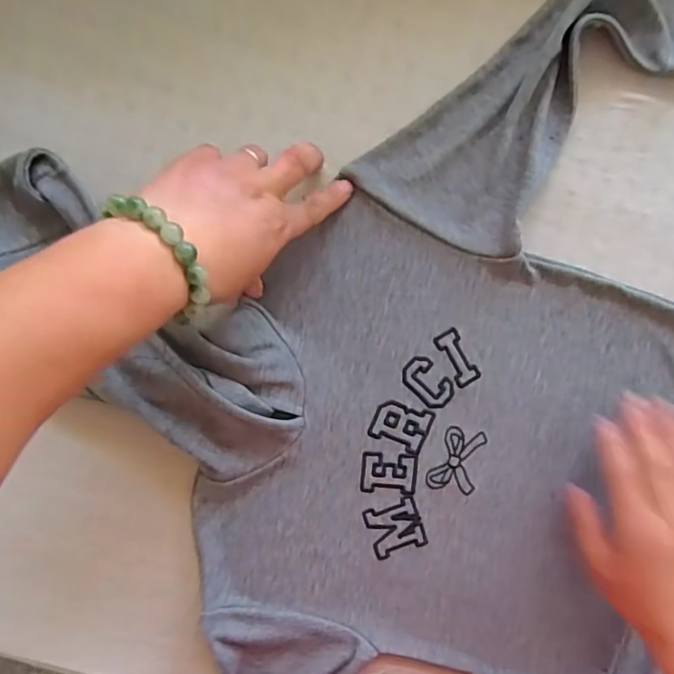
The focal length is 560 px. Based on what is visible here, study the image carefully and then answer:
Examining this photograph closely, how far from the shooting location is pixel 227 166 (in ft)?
1.303

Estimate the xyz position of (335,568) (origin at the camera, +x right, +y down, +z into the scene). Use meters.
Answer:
(-0.001, 0.200, 0.454)

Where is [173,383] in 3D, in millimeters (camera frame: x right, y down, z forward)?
(-119, 39, 429)

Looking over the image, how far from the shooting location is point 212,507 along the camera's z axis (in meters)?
0.457

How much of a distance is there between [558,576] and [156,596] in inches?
13.94

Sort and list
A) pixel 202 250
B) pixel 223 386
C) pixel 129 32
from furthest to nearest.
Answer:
pixel 129 32 → pixel 223 386 → pixel 202 250

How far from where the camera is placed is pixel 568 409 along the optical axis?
0.441 m

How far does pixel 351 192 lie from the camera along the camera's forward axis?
459 millimetres

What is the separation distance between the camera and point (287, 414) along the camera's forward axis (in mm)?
452

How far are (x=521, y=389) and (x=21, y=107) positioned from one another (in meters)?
0.448

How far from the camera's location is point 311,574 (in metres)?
0.455

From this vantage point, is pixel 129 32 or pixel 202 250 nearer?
pixel 202 250

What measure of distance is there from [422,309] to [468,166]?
116 millimetres

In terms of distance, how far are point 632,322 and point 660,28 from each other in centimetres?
21.7

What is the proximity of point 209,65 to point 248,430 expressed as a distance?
285 mm

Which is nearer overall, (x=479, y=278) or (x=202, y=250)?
(x=202, y=250)

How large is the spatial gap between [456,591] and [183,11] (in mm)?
513

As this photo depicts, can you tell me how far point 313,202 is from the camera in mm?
436

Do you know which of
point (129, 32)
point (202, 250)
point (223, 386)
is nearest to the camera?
point (202, 250)

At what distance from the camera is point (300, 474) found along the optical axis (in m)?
0.457

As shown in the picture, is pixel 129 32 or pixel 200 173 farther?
pixel 129 32

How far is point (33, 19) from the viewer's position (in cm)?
50.3

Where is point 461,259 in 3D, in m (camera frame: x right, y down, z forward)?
(0.102, -0.059, 0.453)
